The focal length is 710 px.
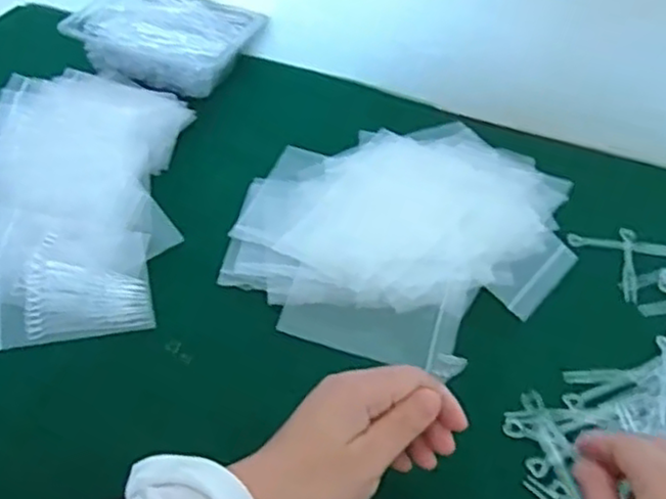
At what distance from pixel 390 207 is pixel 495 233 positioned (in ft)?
0.27

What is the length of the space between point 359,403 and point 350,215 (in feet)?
0.74

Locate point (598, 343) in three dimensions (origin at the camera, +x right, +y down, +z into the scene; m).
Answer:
(0.185, 0.067, 0.532)

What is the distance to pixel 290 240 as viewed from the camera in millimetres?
558

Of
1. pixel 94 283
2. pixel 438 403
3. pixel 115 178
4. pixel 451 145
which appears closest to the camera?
pixel 438 403

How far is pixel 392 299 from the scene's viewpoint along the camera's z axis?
20.69 inches

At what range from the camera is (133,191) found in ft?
1.85

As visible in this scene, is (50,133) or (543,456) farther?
(50,133)

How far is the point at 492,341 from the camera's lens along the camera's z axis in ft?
1.72

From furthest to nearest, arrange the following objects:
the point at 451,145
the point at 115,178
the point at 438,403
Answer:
1. the point at 451,145
2. the point at 115,178
3. the point at 438,403

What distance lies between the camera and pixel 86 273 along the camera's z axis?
1.671 feet

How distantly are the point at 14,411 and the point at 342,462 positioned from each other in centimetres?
25.5

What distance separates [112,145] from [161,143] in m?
0.05

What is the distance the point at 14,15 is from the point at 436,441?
0.69 meters

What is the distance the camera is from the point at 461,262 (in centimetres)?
54.2

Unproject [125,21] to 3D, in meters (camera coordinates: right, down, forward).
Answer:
(-0.209, -0.227, 0.695)

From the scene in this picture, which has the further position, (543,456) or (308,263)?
(308,263)

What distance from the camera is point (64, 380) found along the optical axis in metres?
0.48

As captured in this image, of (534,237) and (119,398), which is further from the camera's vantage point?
(534,237)

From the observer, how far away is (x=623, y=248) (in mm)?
606

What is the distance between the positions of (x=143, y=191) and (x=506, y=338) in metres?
0.30

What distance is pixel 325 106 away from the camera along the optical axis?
2.344 feet

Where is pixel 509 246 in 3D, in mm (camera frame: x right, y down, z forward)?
(132, -2, 568)
